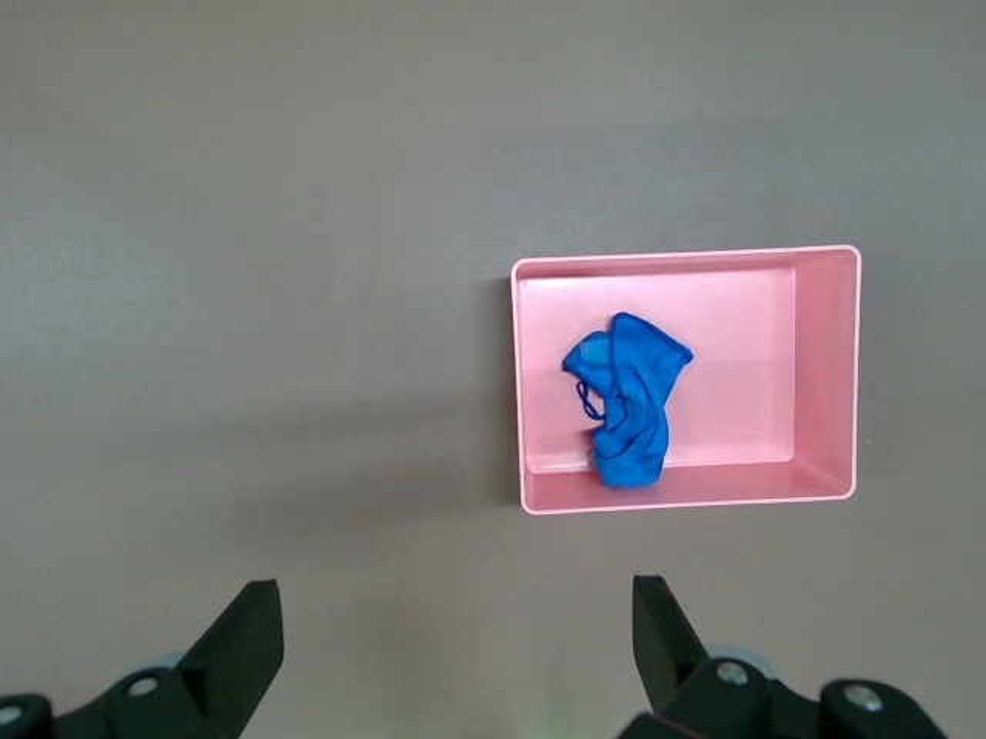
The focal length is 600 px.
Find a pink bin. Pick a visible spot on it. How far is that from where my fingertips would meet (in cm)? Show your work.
Where the fingertips would meet: at (457, 588), depth ≈ 16.4 cm
Pink bin: at (761, 408), depth ≈ 65.5 cm
Forward = object depth - fingertip depth = 65.5 - 16.4 = 49.1 cm
Right of the fingertips ≈ 30.3 cm
Down from the fingertips ≈ -1.9 cm
Total distance = sqrt(forward^2 + right^2 + down^2) = sqrt(49.1^2 + 30.3^2 + (-1.9)^2) = 57.7 cm
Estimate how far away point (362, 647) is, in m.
0.69
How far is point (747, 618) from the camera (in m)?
0.69
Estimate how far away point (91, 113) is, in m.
0.62
